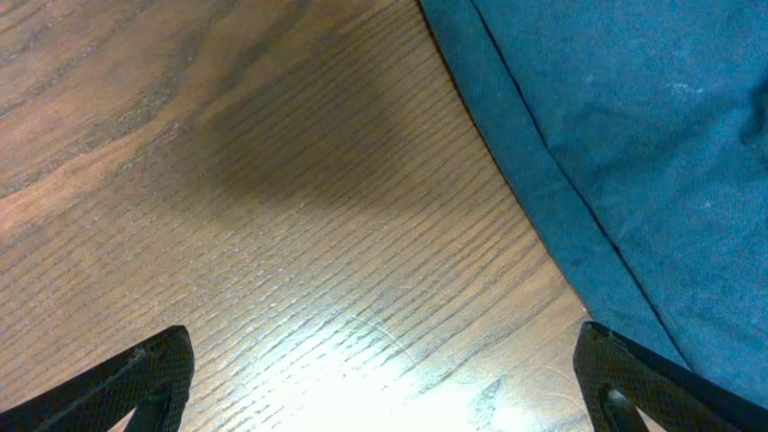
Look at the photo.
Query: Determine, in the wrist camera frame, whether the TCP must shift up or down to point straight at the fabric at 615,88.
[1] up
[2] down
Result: [1]
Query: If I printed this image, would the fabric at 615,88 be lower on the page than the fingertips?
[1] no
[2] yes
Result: [1]
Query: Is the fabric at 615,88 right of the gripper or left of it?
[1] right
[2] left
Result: [1]
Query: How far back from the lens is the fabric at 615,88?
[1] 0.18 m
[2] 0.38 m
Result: [1]
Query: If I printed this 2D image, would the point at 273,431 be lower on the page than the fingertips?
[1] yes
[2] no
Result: [1]
